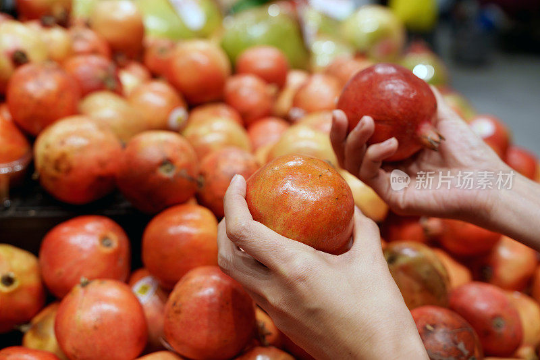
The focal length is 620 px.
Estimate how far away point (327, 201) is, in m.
0.495
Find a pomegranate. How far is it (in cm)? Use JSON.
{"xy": [302, 202], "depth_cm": 48.8}
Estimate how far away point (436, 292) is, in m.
0.677
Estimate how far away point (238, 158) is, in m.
0.717
